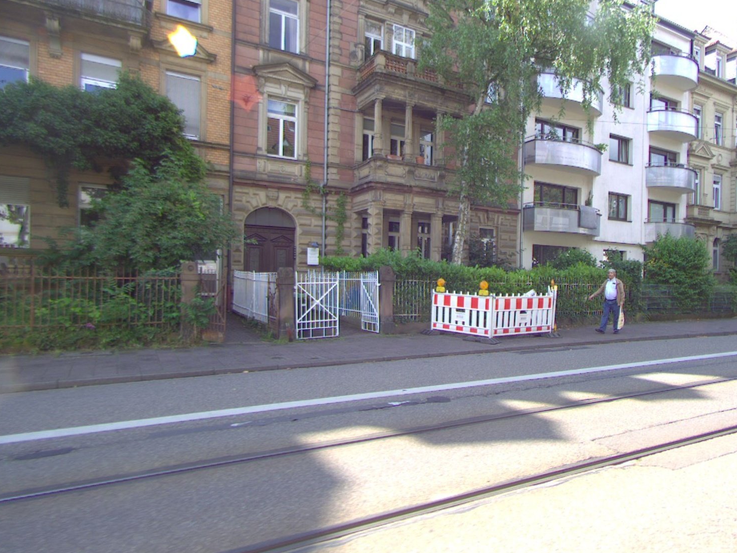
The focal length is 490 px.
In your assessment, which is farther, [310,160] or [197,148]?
[310,160]

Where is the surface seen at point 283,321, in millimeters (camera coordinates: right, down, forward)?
(-1821, 935, 10862)

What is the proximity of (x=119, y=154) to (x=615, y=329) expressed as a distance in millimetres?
14828

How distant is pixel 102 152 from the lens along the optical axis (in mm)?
14213

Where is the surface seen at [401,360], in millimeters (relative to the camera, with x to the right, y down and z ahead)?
(595, 1413, 8608)

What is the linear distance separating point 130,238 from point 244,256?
4662 millimetres

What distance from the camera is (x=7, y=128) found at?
12.3 m

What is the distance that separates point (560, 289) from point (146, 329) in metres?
11.6

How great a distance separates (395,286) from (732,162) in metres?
29.6

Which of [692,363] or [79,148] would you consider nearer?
[692,363]

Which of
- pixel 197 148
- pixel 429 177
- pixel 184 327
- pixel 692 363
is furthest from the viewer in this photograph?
pixel 429 177

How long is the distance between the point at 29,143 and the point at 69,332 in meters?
6.41

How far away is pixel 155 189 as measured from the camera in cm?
1218

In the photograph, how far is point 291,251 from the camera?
17.5 metres

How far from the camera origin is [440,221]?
19.8 metres

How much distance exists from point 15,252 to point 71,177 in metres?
2.75

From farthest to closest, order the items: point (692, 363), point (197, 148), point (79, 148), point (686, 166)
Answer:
point (686, 166) > point (197, 148) > point (79, 148) > point (692, 363)

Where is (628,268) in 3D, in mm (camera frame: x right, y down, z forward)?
(9192, -258, 16715)

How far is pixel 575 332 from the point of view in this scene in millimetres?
12607

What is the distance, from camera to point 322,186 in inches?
684

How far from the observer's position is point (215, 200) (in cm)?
1335

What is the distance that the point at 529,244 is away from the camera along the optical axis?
22252 mm

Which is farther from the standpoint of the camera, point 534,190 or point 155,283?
point 534,190
